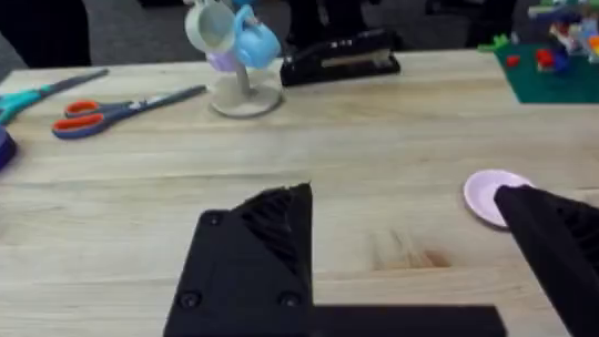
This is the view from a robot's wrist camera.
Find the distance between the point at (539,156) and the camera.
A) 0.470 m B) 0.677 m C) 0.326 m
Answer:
A
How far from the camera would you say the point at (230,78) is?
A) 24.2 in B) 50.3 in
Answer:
A
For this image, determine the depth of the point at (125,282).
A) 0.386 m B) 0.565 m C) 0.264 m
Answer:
A
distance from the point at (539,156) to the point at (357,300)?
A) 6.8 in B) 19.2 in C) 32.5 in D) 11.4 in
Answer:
D
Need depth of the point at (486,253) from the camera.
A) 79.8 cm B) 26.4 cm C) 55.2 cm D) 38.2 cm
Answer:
D
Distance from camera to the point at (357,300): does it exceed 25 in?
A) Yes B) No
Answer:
B
